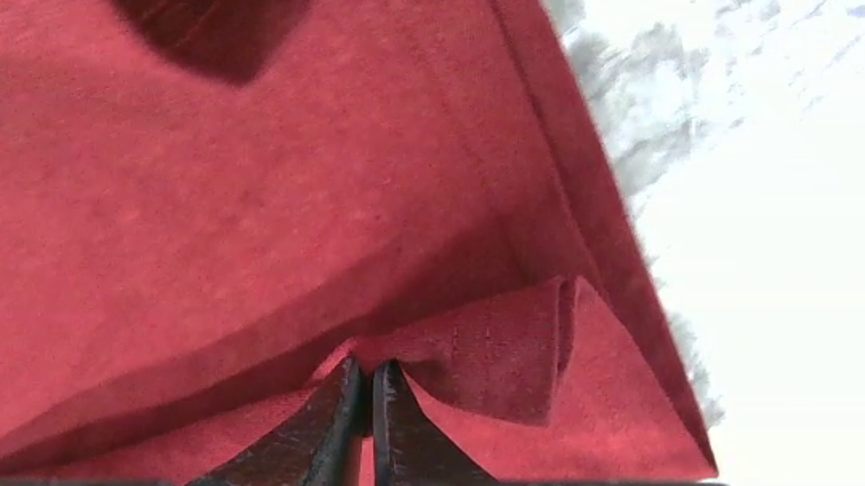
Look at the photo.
aim check on the cloth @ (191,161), tolerance 3 cm no
